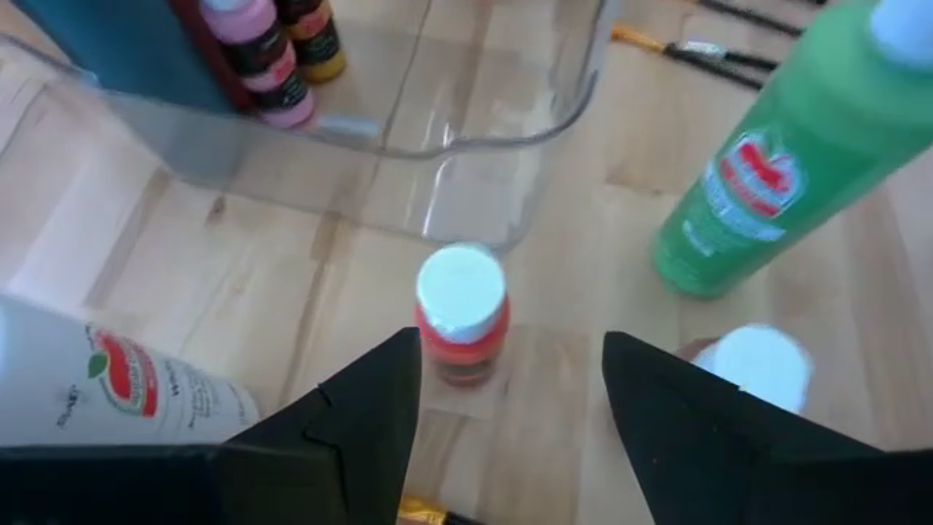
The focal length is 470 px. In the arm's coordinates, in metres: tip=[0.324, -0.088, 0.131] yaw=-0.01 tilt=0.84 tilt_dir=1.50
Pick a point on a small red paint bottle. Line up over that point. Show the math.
Small red paint bottle: pixel (461, 311)
Spot straight below the gripper: (478, 433)
Gap right in the image ≈ -0.011 m
Gap up in the image ≈ 0.020 m
Image right, in the arm's axes = (cos(yaw), sin(yaw)) = (cos(-0.01), sin(-0.01)) = (1.000, -0.010)
Image up, in the arm's axes = (-sin(yaw), cos(yaw)) = (0.010, 1.000)
Move = gap right × image right + gap up × image up = -0.011 × (1.000, -0.010) + 0.020 × (0.010, 1.000) = (-0.011, 0.020) m
Target = tip + move = (0.324, -0.088) + (-0.011, 0.020) = (0.313, -0.068) m
Length of the move = √((-0.011)² + 0.020²) = 0.023 m
Lined up before the move (within 0.02 m)? 0.023 ≥ 0.02, so no
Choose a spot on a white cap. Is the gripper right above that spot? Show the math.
White cap: pixel (461, 276)
Spot straight below the gripper: (478, 433)
Gap right in the image ≈ -0.011 m
Gap up in the image ≈ 0.030 m
Image right, in the arm's axes = (cos(yaw), sin(yaw)) = (cos(-0.01), sin(-0.01)) = (1.000, -0.010)
Image up, in the arm's axes = (-sin(yaw), cos(yaw)) = (0.010, 1.000)
Move = gap right × image right + gap up × image up = -0.011 × (1.000, -0.010) + 0.030 × (0.010, 1.000) = (-0.011, 0.030) m
Target = tip + move = (0.324, -0.088) + (-0.011, 0.030) = (0.313, -0.058) m
Length of the move = √((-0.011)² + 0.030²) = 0.032 m
Lined up (within 0.02 m)? 0.032 ≥ 0.02, so no
